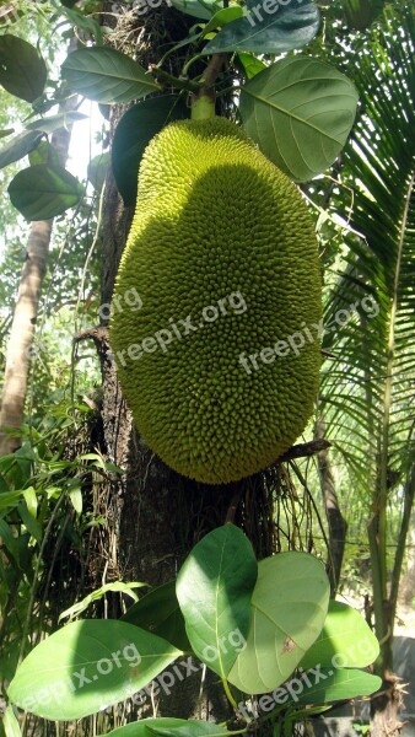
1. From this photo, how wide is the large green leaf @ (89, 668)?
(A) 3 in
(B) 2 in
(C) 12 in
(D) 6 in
(A) 3 in
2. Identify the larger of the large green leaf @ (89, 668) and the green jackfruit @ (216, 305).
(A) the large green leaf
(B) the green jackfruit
(B) the green jackfruit
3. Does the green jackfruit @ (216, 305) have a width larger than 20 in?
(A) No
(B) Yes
(A) No
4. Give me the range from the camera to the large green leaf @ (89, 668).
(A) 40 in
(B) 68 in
(A) 40 in
